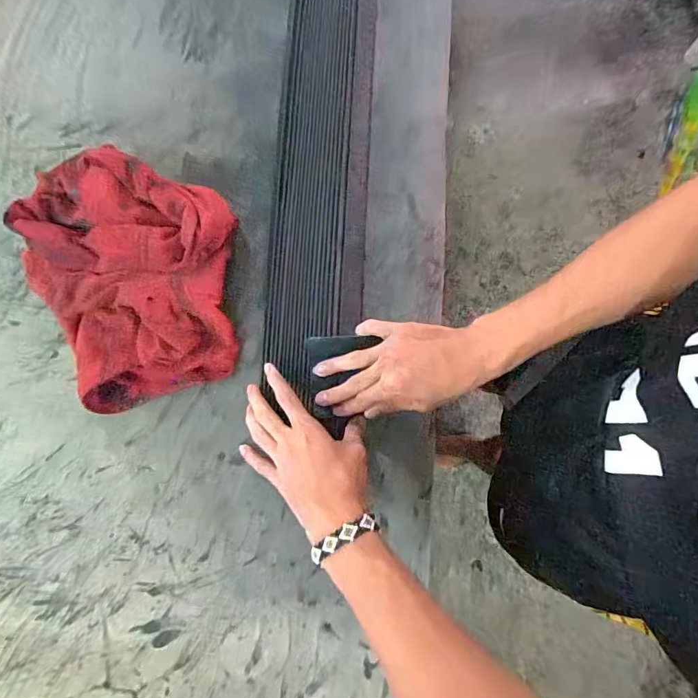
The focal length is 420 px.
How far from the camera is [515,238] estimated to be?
4.293ft

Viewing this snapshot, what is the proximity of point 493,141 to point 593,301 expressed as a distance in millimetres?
1257

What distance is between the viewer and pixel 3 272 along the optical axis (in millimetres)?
530

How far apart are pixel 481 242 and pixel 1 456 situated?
124.2 centimetres

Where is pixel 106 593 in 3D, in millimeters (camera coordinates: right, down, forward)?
(-254, 257, 442)

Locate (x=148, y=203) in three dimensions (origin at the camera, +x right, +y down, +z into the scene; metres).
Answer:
(-0.227, -0.165, 0.475)

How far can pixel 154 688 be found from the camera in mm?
422

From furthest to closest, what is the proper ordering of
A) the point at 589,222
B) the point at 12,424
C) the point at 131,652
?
the point at 589,222 > the point at 12,424 > the point at 131,652

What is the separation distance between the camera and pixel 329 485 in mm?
369

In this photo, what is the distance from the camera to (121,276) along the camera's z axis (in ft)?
1.537

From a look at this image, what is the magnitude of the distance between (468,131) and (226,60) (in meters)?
1.019

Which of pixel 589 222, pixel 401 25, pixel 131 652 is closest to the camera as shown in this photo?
pixel 131 652

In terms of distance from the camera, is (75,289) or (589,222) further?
(589,222)

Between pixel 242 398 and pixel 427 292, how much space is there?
258 millimetres

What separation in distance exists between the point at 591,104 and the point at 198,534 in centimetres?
173.1

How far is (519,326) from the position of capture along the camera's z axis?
0.366 meters

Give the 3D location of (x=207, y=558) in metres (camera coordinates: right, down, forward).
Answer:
(-0.150, 0.223, 0.447)

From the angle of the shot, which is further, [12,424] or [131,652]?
[12,424]

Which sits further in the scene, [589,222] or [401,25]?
[589,222]

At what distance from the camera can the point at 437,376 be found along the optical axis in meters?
0.383

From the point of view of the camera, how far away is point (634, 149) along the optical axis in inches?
54.83

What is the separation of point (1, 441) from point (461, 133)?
1.420 m

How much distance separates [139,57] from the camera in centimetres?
57.8
